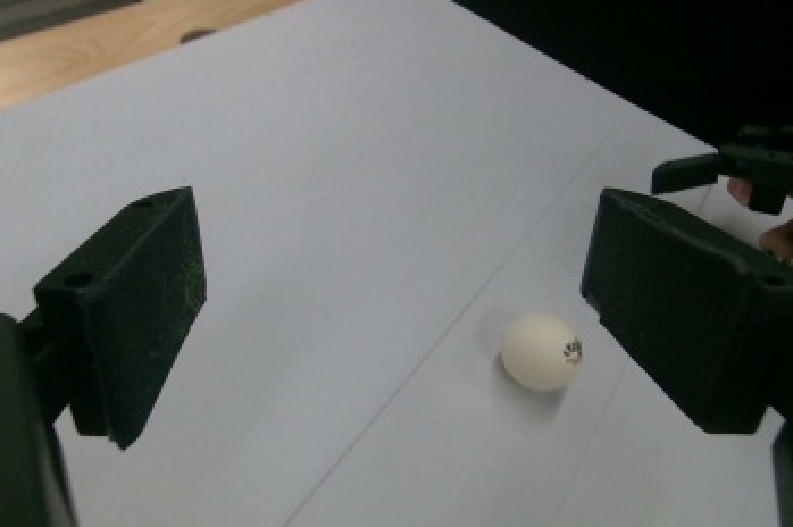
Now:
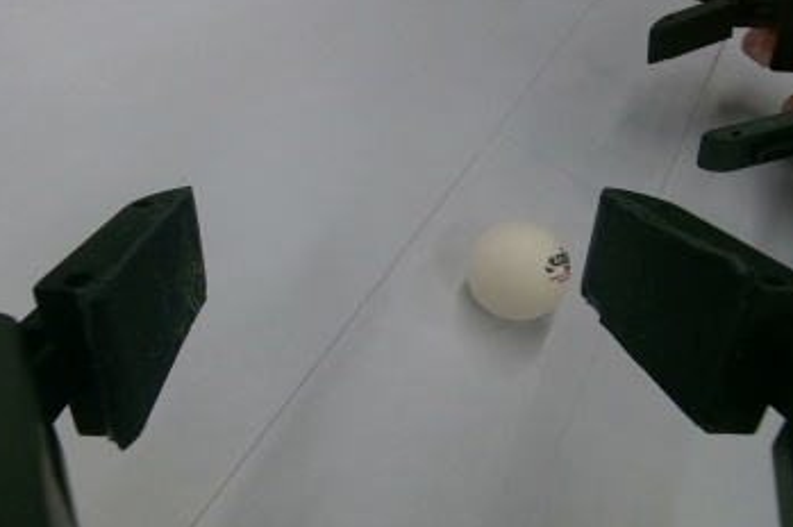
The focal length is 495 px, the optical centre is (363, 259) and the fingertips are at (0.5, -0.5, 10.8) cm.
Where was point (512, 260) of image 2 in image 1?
[537, 341]
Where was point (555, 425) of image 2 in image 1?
[564, 476]
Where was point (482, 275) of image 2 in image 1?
[513, 352]
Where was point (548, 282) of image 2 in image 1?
[565, 363]
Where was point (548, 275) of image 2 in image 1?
[565, 358]
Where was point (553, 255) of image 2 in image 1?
[569, 342]
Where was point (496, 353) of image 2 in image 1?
[520, 414]
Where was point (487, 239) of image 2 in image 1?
[518, 324]
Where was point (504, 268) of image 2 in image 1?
[531, 347]
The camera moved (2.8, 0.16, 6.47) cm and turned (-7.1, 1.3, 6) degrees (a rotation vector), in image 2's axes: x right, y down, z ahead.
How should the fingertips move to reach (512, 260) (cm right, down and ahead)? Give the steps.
Same point in image 1: (537, 341)
Lens distortion: small, but the parallax is too slight for a reliable depth
Depth ≈ 18.3 cm
Right of the camera = (x - centre x) * depth / focal length = (512 - 363) * 18.3 / 495 = 5.5 cm
Down from the camera = (y - centre y) * depth / focal length = (260 - 259) * 18.3 / 495 = 0.0 cm
From the fingertips = (right, down, depth) - fingertips = (5.5, 0.0, 18.3) - (0.5, -0.5, 10.8) = (5.0, 0.5, 7.5) cm
Would closing now pinch that exact spot? no
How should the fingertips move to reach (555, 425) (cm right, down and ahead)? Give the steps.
Same point in image 1: (564, 476)
Lens distortion: small
Corrected for the turn = (564, 476) rotated by (7.1, -1.3, -6) degrees = (560, 385)
Shift in y = 385 - 425 = -40 px
Pixels from centre = 385 - 259 = 126 px
Depth = (focal length * move down - pixels from centre * move ahead) / shift = (495 * 0.16 - 126 * 6.47) / (-40) = (79.2 - 815.22) / (-40) = -736.02 / (-40) = 18.4 cm
Right of the camera = (x - centre x) * depth / focal length = (555 - 363) * 18.4 / 495 = 7.1 cm
Down from the camera = (y - centre y) * depth / focal length = (425 - 259) * 18.4 / 495 = 6.2 cm
From the fingertips = (right, down, depth) - fingertips = (7.1, 6.2, 18.4) - (0.5, -0.5, 10.8) = (6.6, 6.7, 7.6) cm
Would closing now pinch that exact spot? no
